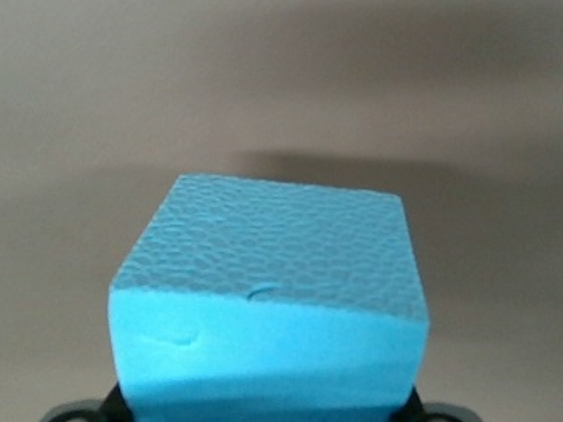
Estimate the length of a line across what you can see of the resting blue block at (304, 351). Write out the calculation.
Actual size ≈ 6.0 cm
Edges: (112, 350), (422, 352)
Apparent size = √((422 − 112)² + (352 − 350)²) = 310 px
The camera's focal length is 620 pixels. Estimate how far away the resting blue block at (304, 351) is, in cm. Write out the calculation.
Distance from the camera = focal length × actual size ÷ apparent size = 620 × 6.0 ÷ 310 = 12.0 cm
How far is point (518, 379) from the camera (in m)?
0.25
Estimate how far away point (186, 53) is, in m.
0.21
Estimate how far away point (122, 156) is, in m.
0.22
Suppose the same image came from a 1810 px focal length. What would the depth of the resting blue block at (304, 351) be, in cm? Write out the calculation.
Distance from the camera = focal length × actual size ÷ apparent size = 1810 × 6.0 ÷ 310 = 35.0 cm
